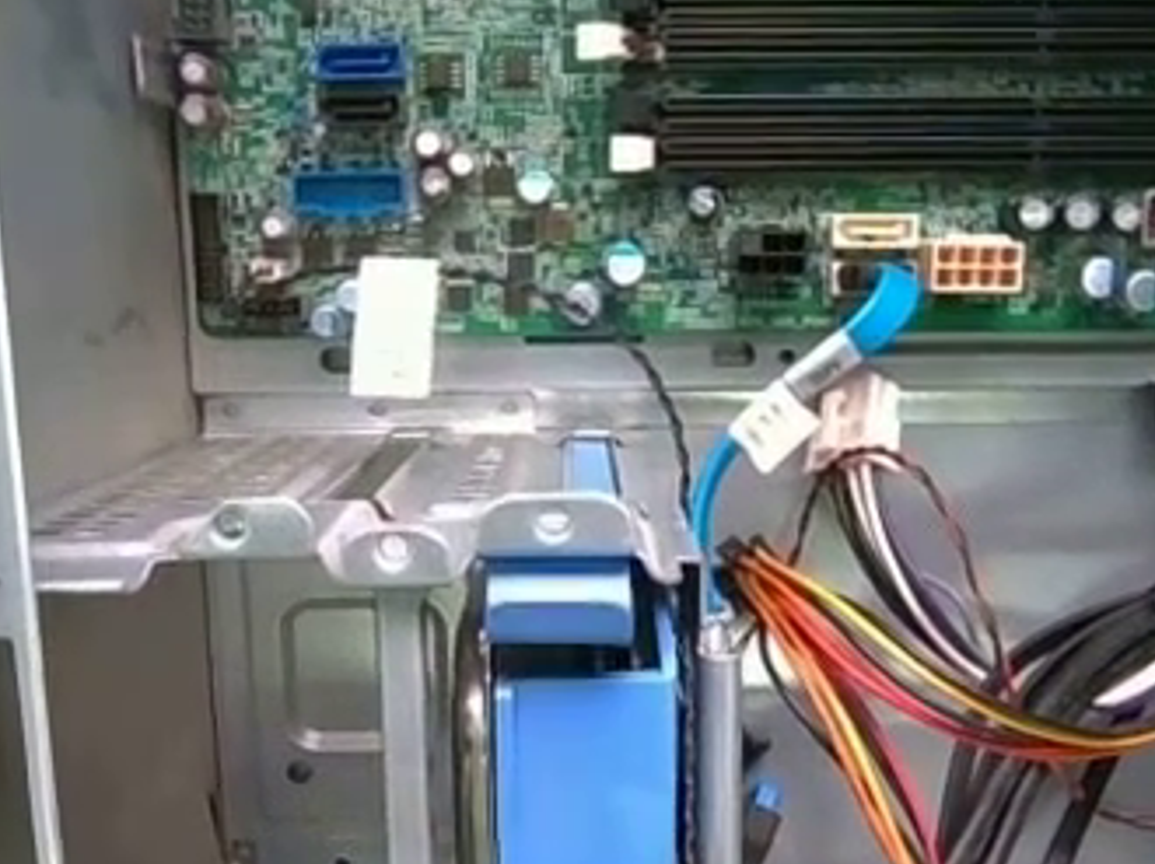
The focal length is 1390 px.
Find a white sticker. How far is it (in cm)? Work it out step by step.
Position in the image: (397, 288)
Opposite edges: (389, 395), (398, 259)
Apparent size = √((398 - 389)² + (395 - 259)²) = 136 px
Physical size ≈ 2.4 cm
Depth = focal length × physical size / apparent size = 1390 × 2.4 / 136 = 24.5 cm
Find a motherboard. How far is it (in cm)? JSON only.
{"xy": [663, 26], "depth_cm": 27.1}
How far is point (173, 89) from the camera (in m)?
0.27
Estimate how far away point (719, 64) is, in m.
0.27
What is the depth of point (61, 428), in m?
0.23
